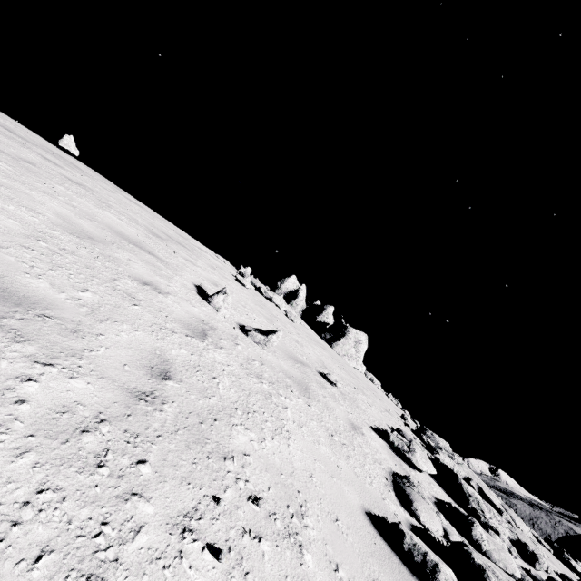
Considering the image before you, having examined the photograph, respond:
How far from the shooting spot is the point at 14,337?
67.2 inches

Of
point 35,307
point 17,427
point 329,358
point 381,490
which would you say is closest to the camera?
point 17,427

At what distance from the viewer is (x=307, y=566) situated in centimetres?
171

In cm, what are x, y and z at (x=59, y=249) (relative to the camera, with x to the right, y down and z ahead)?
(-254, -45, 319)

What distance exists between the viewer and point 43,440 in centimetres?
131

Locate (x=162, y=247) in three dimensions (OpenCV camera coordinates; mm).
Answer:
(-3296, -1114, 7508)

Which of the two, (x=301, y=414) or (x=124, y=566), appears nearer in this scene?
(x=124, y=566)

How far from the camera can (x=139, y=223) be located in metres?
8.05

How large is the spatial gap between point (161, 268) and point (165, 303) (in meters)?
1.83

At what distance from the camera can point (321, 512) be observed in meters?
2.27

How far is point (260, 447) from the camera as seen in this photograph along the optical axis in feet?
8.18

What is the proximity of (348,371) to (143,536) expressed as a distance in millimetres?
11975

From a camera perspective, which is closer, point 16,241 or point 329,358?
point 16,241

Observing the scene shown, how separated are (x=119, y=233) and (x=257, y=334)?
3335 mm

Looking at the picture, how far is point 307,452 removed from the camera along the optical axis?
3.00 m

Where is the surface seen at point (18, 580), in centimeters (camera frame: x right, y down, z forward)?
(-84, 89, 90)

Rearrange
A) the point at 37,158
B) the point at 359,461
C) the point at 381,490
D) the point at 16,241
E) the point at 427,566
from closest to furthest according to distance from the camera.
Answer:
the point at 427,566 < the point at 16,241 < the point at 381,490 < the point at 359,461 < the point at 37,158

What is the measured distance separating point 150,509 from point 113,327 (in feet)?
5.42

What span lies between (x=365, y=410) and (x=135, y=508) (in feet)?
22.4

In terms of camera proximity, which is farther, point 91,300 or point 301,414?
point 301,414

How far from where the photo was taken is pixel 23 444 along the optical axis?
1.24m

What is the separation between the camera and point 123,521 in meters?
1.25

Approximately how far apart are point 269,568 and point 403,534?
166 centimetres
